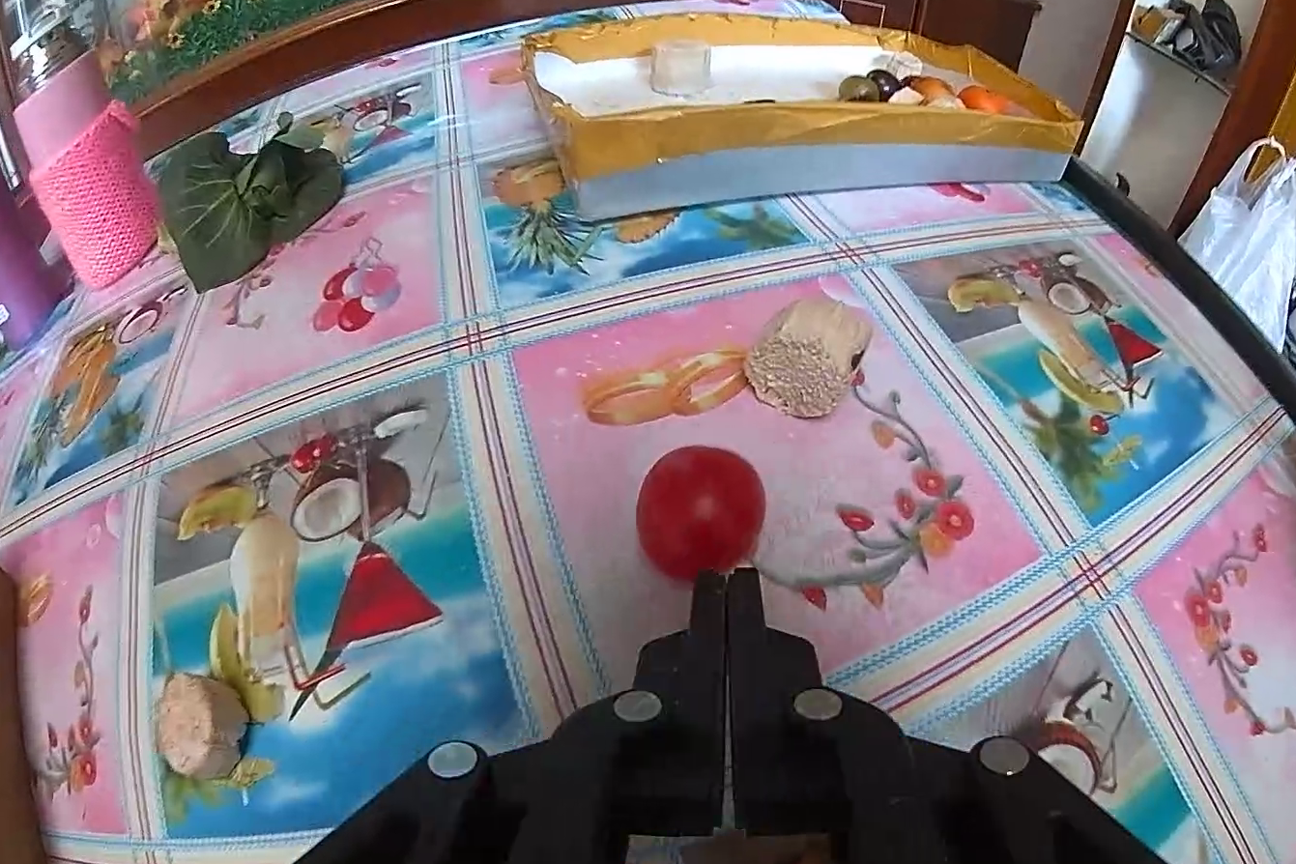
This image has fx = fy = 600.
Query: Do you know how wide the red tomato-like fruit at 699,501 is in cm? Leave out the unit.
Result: 2.9
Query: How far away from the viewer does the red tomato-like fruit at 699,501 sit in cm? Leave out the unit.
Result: 13.1
